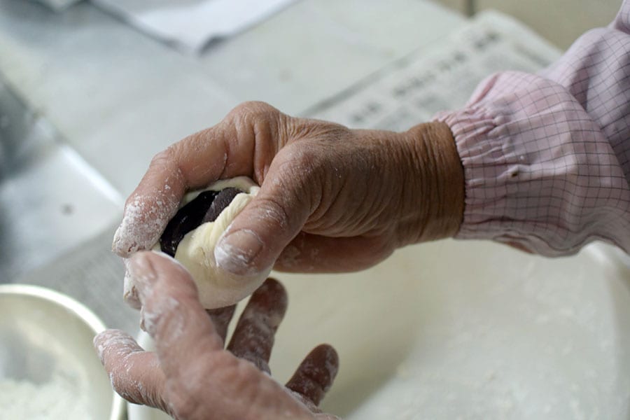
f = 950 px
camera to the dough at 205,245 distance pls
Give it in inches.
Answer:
16.5 in
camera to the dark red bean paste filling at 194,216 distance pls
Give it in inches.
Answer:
17.2 in
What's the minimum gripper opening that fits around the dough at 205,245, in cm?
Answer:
5.3 cm
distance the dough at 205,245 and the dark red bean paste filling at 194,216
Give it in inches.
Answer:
0.9 in
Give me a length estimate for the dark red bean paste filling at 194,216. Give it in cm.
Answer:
4.2 cm
